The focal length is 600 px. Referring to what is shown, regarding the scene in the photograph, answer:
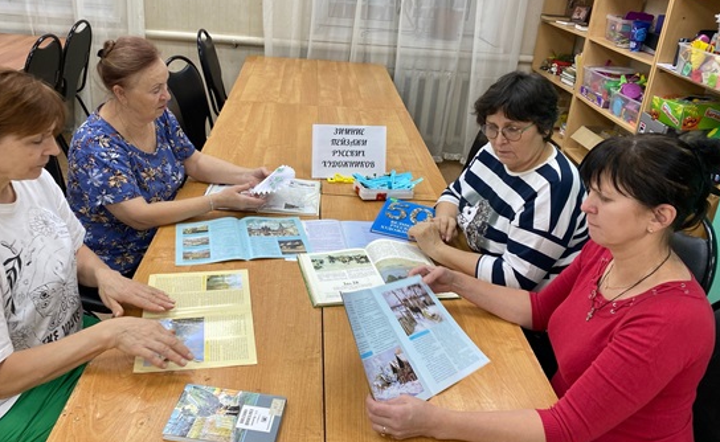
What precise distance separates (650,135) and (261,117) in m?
1.88

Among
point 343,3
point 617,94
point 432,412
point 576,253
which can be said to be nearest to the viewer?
point 432,412

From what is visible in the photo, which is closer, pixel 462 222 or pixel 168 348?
pixel 168 348

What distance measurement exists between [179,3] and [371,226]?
2.75 m

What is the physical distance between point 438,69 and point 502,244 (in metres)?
2.59

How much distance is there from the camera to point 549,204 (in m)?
1.50

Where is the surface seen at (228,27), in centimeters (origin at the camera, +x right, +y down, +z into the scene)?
(-86, -127, 392)

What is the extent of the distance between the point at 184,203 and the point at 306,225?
358mm

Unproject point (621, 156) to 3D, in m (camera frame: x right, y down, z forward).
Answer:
(0.48, -0.12, 1.11)

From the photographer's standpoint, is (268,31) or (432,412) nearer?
(432,412)

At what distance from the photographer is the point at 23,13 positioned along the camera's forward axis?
3.73 m

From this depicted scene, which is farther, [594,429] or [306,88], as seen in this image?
[306,88]

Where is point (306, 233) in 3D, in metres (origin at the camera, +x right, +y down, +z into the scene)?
(-0.15, 0.04, 1.70)

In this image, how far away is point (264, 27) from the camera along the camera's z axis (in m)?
3.81

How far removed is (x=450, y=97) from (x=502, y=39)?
483 mm

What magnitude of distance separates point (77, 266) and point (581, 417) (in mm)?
1230

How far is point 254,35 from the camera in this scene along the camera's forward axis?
397 cm

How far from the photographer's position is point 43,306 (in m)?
1.30

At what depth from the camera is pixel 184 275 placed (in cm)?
142

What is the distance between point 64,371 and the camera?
1115 millimetres

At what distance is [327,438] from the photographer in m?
1.00

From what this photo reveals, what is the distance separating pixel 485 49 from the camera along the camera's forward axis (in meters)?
3.91

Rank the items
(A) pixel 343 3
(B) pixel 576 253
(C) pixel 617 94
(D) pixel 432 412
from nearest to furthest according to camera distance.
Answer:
(D) pixel 432 412
(B) pixel 576 253
(C) pixel 617 94
(A) pixel 343 3
